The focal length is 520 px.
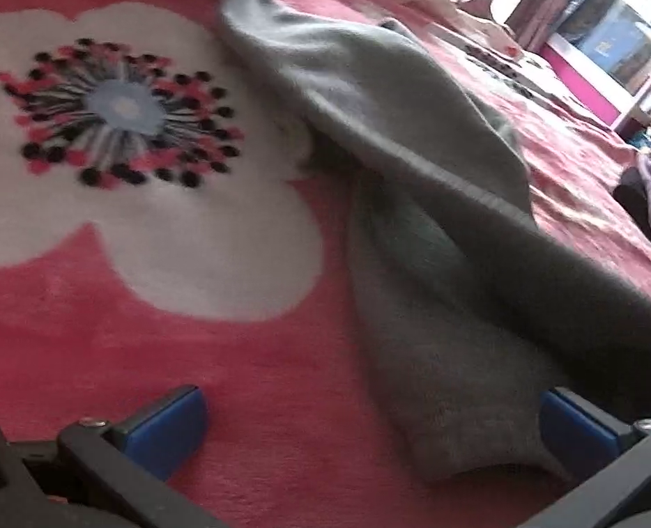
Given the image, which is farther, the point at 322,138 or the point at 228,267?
the point at 322,138

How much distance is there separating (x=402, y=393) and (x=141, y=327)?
0.087 meters

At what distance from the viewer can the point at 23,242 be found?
0.151 metres

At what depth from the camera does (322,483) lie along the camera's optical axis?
0.148m

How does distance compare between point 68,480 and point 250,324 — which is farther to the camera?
point 250,324

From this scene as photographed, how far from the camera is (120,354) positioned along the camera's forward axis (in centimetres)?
14.5

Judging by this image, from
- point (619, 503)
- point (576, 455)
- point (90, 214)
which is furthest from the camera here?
point (90, 214)

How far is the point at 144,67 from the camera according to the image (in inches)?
9.74

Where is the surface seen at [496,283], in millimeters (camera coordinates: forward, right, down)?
(190, 65, 7)

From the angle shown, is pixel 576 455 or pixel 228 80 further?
pixel 228 80

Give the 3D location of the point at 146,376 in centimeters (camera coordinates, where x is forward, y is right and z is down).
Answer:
(14.5, -5.3, 3.3)

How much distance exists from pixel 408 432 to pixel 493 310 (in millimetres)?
60

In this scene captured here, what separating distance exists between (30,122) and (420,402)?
18.6 cm

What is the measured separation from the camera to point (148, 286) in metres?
0.166

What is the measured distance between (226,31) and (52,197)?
15.4cm

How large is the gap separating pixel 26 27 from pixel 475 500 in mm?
305

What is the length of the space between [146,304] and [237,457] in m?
0.056

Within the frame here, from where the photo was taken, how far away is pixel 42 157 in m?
0.176

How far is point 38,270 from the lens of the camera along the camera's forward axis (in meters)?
0.148

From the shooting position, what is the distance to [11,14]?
0.227 meters

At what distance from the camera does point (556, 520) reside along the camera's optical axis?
62 mm

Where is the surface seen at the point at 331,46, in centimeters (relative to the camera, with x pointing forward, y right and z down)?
(26.1, 0.1, -11.6)

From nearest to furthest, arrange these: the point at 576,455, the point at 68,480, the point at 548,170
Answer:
the point at 68,480
the point at 576,455
the point at 548,170
